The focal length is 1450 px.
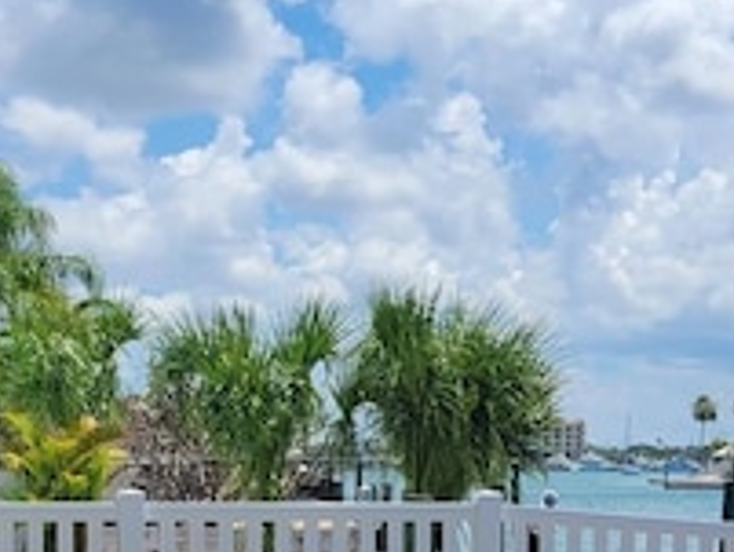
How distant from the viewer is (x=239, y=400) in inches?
419

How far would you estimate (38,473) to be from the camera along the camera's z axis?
40.0 feet

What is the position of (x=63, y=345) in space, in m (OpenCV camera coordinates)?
(-3.30, 0.76, 15.49)

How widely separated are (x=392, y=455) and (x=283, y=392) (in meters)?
1.01

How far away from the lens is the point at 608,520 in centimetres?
652

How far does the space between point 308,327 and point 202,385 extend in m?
1.11

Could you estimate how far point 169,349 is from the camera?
37.5ft

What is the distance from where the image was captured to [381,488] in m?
10.9

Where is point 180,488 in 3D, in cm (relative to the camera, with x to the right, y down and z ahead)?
(-185, 210, 1418)

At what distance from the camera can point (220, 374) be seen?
1069 cm

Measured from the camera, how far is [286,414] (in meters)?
10.6

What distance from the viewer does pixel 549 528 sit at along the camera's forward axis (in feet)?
21.3

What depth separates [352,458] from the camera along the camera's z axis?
34.6 feet

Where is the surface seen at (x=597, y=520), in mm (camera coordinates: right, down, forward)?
(981, 1069, 6494)
